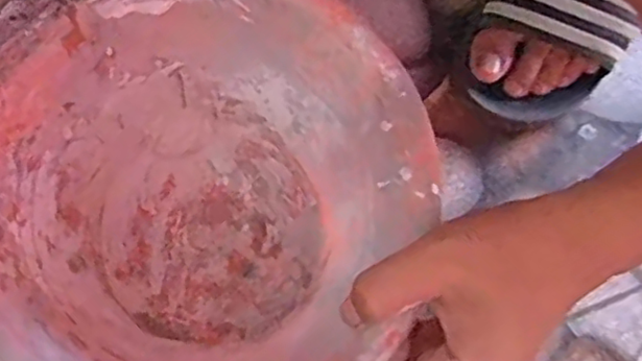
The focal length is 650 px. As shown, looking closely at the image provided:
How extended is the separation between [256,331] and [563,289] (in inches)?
8.36

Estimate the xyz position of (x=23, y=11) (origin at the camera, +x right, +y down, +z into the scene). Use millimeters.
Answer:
(-233, -133, 476)

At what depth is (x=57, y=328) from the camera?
327 mm

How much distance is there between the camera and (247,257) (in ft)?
1.50

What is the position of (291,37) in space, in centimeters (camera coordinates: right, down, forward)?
(-1.7, -8.1, 36.5)

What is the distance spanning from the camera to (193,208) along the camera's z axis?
1.514 feet

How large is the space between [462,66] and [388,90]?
0.21 metres

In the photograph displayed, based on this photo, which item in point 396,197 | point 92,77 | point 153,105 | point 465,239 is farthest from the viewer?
point 153,105

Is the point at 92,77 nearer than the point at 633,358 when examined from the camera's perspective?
Yes

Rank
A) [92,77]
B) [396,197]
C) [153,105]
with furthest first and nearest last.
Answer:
[153,105] > [92,77] > [396,197]

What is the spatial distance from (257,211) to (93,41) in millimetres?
173

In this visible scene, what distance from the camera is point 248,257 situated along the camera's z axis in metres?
0.46

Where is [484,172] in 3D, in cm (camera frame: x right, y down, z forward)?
(12.0, -0.6, 51.3)

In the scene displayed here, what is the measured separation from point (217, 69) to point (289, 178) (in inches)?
4.07

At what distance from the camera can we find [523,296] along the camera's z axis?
0.936 ft

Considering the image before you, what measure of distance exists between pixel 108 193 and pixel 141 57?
11.4cm

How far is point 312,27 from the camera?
0.35 m

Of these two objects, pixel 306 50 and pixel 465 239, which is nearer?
pixel 465 239

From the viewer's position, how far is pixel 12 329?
29.1 centimetres

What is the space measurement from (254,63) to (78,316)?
18.6cm

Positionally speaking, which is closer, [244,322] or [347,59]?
[347,59]

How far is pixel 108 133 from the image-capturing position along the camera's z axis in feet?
1.39

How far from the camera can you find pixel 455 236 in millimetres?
293
